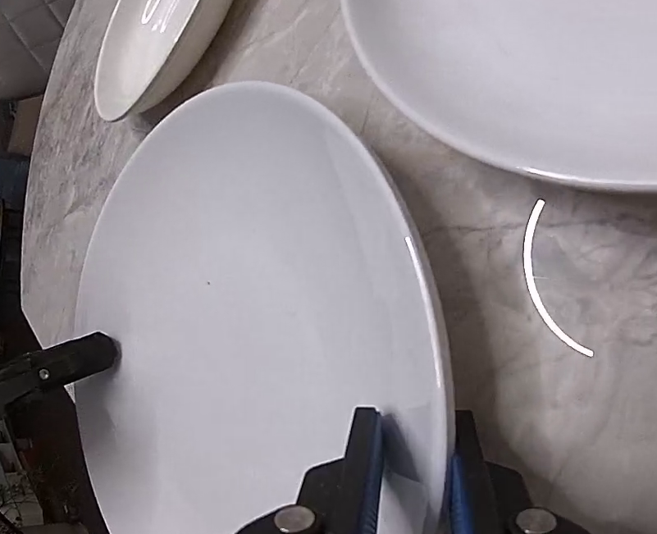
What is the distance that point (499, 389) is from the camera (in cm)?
11.7

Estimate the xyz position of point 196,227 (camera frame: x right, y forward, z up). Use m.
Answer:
(-0.052, 0.193, 0.016)

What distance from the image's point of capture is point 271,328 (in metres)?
0.165

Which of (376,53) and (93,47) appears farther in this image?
(93,47)

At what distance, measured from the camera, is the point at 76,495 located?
2532mm

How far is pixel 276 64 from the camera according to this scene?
0.196m

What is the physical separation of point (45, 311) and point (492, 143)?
0.451 meters

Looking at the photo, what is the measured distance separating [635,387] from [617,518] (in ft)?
0.105

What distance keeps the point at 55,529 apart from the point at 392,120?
3277 mm

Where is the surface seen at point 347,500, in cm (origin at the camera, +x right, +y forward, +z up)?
(0.2, 8.3, -4.2)

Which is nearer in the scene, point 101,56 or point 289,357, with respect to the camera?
point 289,357

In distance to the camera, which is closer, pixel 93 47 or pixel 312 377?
pixel 312 377

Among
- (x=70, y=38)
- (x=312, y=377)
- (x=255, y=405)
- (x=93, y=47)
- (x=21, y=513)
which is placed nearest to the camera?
(x=312, y=377)

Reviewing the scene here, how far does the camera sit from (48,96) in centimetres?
54.7

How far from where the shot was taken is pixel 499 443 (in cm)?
11.5

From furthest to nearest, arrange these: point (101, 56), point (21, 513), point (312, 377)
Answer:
point (21, 513) > point (101, 56) > point (312, 377)

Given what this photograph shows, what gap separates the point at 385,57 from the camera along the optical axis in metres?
0.125

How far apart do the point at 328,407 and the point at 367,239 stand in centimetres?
5.1

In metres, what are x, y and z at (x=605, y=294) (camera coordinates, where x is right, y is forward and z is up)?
(0.062, 0.101, -0.006)

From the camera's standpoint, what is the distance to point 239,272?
0.581 ft

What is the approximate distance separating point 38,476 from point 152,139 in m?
3.664

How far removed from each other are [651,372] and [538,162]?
0.052 metres

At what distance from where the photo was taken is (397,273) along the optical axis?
115 millimetres
